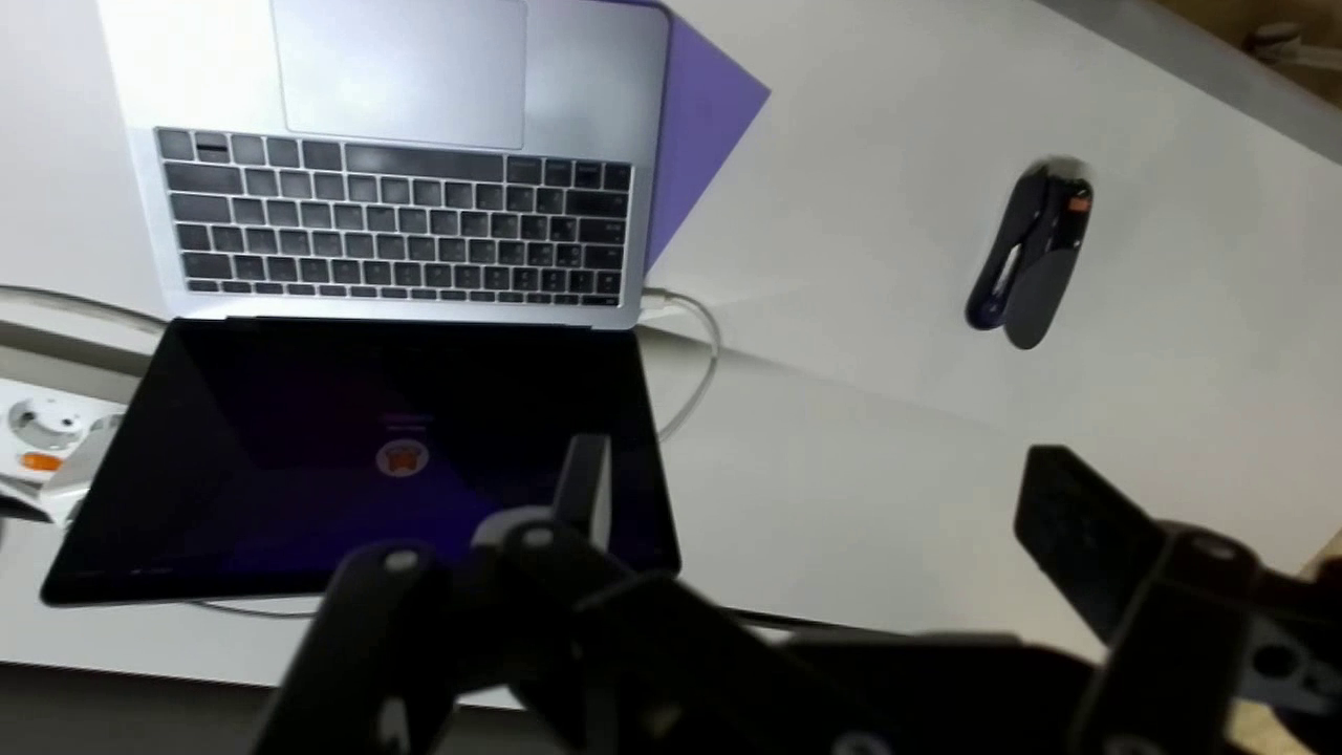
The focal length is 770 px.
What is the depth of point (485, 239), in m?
0.508
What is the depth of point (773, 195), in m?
0.541
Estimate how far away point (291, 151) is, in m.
0.459
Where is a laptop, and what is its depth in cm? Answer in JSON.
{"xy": [393, 148], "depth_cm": 46.9}
